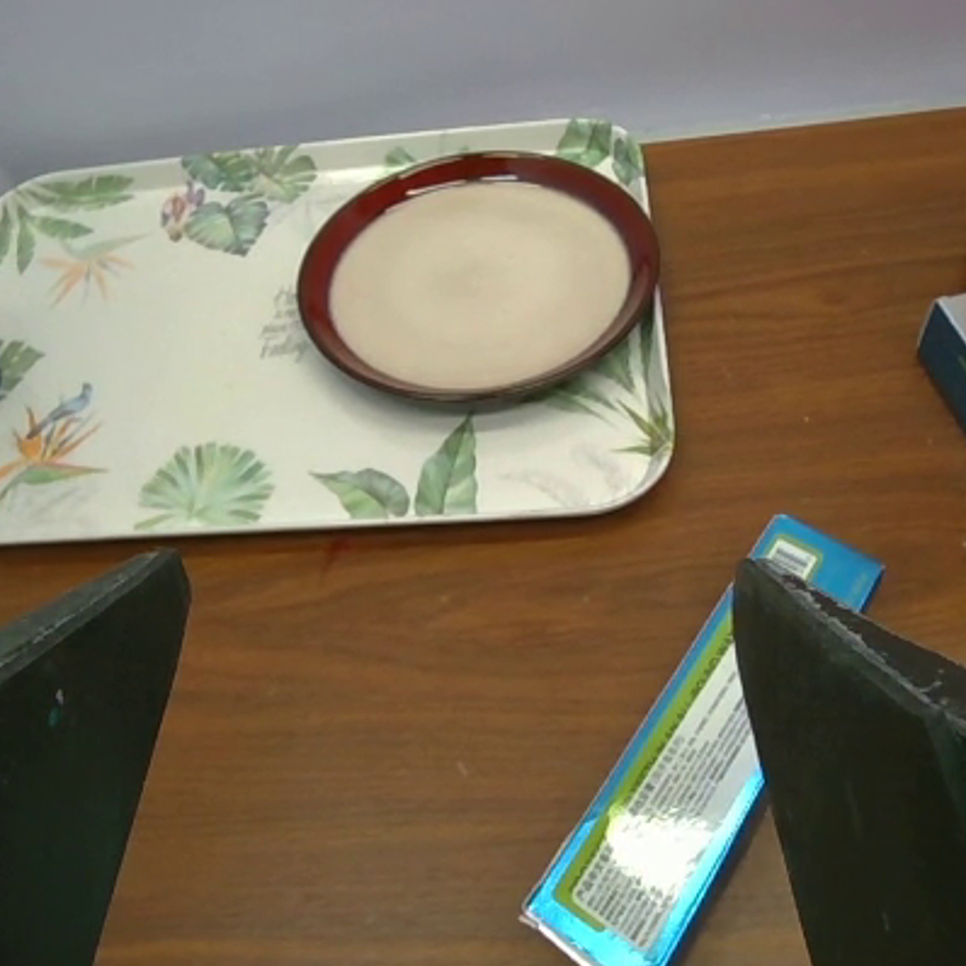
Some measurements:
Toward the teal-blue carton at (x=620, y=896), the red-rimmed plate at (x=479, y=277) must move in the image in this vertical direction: down.
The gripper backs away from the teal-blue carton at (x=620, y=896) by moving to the left.
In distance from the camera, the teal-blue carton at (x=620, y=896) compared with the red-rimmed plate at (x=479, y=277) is closer.
